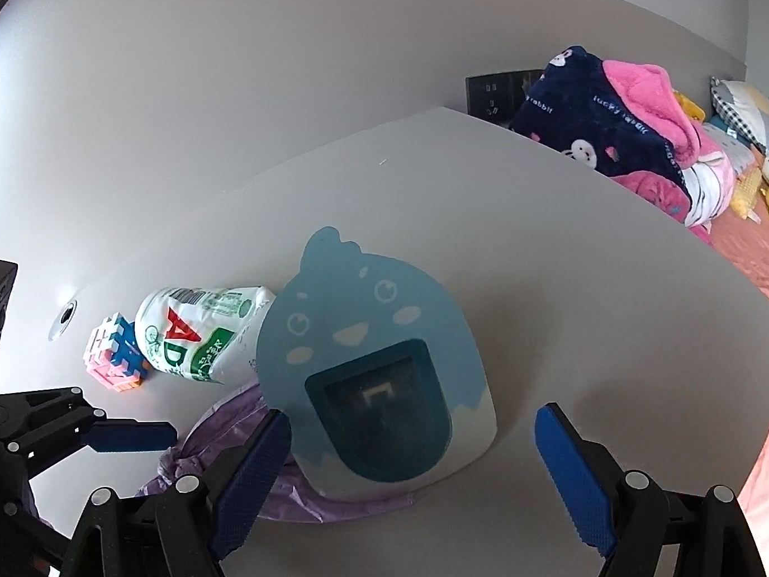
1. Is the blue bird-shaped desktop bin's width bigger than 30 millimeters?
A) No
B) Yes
B)
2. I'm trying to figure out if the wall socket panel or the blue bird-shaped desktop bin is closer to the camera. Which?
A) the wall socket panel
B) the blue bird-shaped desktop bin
B)
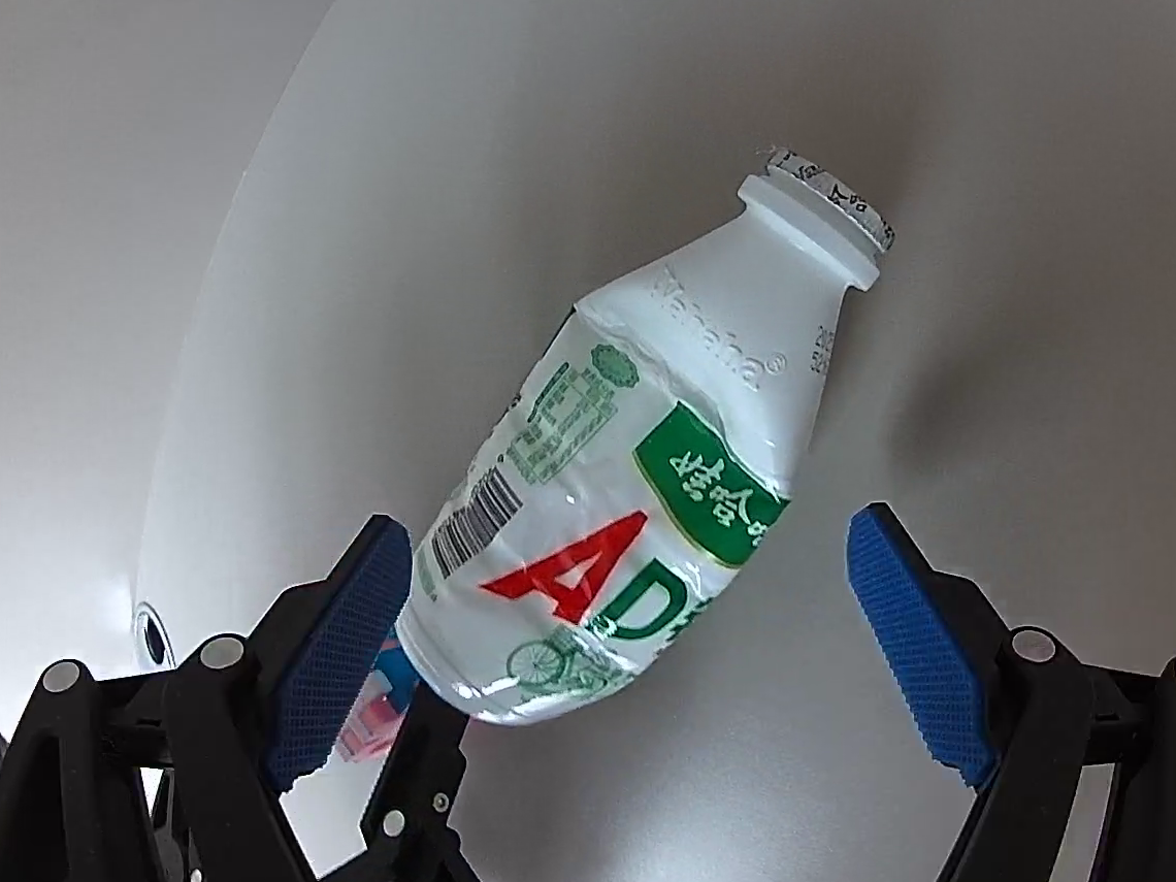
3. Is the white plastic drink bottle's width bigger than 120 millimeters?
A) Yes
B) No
B)
